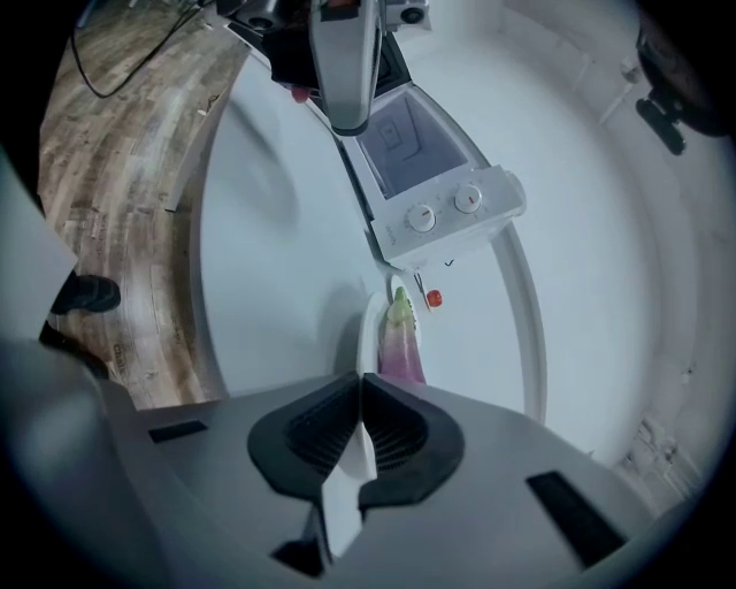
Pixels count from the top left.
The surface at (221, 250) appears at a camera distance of 0.077 m.
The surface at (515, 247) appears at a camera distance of 1.015 m.
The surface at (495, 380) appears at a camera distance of 1.178 m.
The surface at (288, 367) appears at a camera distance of 0.092 m.
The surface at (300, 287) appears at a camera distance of 0.125 m.
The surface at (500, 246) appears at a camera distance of 1.101 m.
